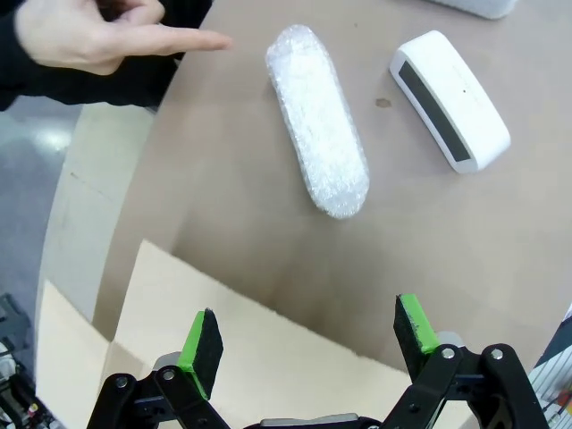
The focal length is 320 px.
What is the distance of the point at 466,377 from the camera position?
8.3cm

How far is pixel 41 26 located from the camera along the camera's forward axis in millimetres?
133

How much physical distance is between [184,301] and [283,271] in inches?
5.13

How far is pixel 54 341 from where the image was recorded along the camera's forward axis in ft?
0.998

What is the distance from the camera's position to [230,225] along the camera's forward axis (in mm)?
361

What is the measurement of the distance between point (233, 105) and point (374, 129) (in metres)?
0.158

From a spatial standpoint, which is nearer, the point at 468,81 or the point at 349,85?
the point at 468,81

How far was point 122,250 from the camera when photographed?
39.0 centimetres

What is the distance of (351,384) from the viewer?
240 millimetres

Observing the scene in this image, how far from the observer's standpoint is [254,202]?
0.354 metres

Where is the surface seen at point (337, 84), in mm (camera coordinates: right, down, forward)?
(45, -114, 260)

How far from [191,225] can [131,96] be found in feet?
1.073

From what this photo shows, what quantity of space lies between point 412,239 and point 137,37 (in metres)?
0.313

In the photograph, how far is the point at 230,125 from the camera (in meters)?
0.352

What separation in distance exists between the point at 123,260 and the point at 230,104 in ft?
0.798

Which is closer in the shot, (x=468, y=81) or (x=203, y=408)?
(x=203, y=408)

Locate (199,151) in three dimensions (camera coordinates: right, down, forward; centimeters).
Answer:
(-9.9, -7.6, 36.0)

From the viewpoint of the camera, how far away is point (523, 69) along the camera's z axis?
0.287 m

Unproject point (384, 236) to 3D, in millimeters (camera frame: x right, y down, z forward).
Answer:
(106, 20, 335)

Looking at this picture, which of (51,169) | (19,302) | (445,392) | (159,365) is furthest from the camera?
(19,302)

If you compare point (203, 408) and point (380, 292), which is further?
point (380, 292)

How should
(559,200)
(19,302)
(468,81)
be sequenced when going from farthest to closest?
(19,302), (559,200), (468,81)

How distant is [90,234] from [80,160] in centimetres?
38.0
